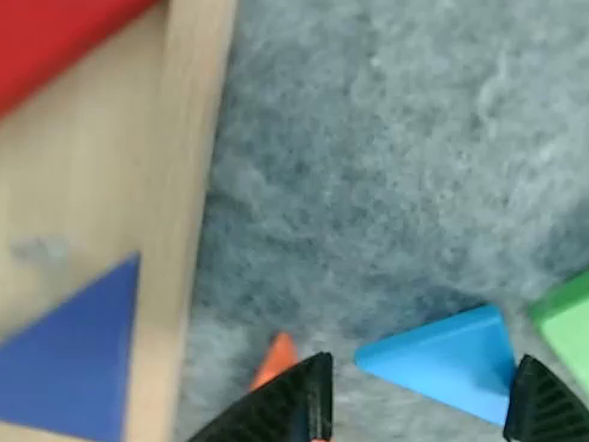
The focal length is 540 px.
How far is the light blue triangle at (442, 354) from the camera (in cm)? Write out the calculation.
Physical size ≈ 2.0 cm
Opposite edges: (426, 396), (459, 313)
Size in the image = √((459 − 426)² + (396 − 313)²) = 89 px
Distance = focal length × physical size ÷ size in the image = 540 × 2.0 ÷ 89 = 12.1 cm
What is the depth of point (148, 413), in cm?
12.8
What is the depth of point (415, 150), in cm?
11.7
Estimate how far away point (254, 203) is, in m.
0.12
